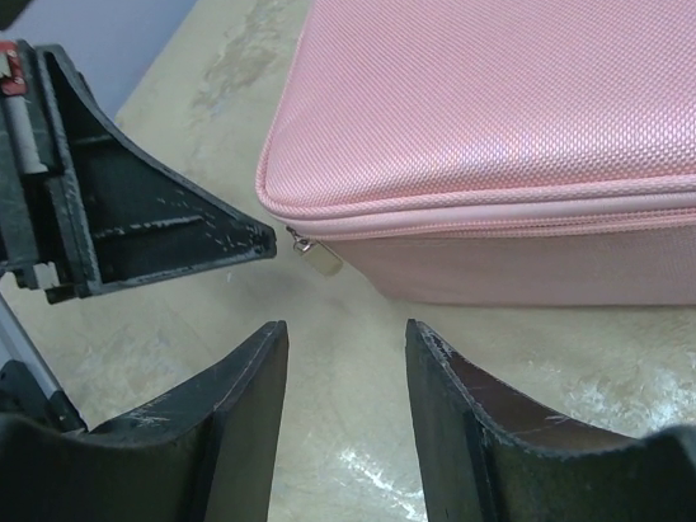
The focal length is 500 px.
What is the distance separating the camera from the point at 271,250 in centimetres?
23.7

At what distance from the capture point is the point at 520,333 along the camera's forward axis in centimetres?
22.7

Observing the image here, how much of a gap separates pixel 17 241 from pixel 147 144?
31.0 cm

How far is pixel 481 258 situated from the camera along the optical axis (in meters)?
0.18

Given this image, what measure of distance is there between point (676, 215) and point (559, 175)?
3.2 cm

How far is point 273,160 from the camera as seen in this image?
210 millimetres

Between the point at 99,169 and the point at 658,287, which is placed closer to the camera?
the point at 658,287

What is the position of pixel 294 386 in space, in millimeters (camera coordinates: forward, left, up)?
(275, 30, -70)

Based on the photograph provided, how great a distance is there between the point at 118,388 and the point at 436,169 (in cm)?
28.6

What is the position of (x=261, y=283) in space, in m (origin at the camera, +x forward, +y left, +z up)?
(0.320, 0.056, -0.015)

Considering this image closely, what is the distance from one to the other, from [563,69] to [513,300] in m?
0.10

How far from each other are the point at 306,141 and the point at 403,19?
6.6cm

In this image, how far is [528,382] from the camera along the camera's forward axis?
216 mm

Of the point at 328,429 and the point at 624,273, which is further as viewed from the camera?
the point at 328,429

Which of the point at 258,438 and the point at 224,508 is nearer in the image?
the point at 224,508

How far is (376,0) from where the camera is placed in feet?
0.74

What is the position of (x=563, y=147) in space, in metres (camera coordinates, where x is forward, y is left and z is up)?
(0.148, -0.064, 0.033)

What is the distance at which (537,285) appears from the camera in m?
0.20

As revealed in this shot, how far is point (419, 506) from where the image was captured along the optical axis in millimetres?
217

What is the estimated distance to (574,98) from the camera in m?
0.15

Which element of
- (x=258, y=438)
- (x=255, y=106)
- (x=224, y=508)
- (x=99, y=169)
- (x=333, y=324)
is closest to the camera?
(x=224, y=508)

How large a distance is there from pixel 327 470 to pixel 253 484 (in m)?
0.16

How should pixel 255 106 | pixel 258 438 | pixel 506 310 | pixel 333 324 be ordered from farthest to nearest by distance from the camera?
1. pixel 255 106
2. pixel 333 324
3. pixel 506 310
4. pixel 258 438
